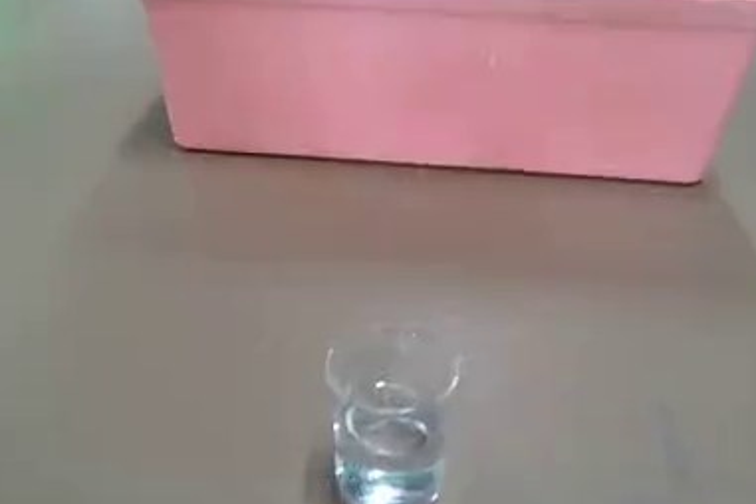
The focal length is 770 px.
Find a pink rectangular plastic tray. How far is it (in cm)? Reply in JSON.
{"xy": [516, 36], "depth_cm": 37.6}
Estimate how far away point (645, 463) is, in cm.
25.7
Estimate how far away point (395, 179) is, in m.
0.419
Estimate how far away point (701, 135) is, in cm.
39.9
